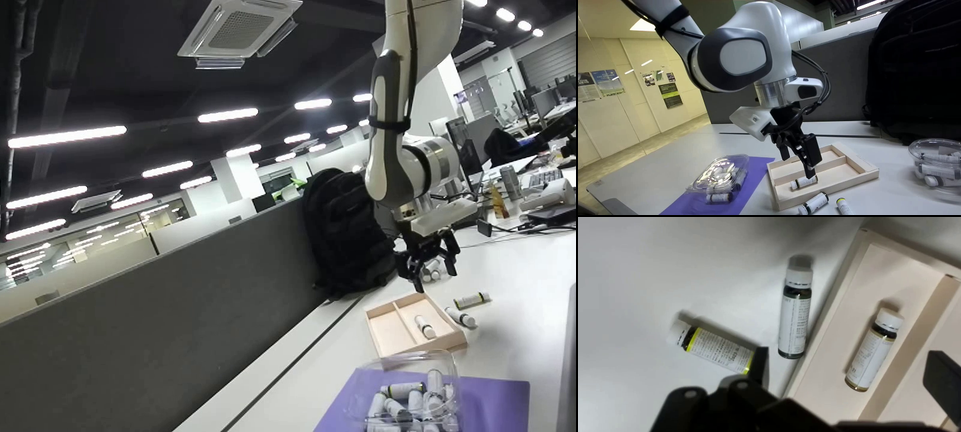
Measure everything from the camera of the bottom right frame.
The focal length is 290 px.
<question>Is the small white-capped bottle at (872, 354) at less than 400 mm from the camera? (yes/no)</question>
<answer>Yes.</answer>
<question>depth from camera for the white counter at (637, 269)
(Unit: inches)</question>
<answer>I'd estimate 10.0 in.</answer>
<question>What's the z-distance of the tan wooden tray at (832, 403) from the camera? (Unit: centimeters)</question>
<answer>It's roughly 29.6 cm from the lens.</answer>
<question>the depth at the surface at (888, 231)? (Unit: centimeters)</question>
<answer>Around 23.1 cm.</answer>
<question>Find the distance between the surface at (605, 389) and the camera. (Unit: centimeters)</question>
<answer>Looks like 30.3 cm.</answer>
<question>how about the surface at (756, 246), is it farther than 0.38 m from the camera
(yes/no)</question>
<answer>No.</answer>
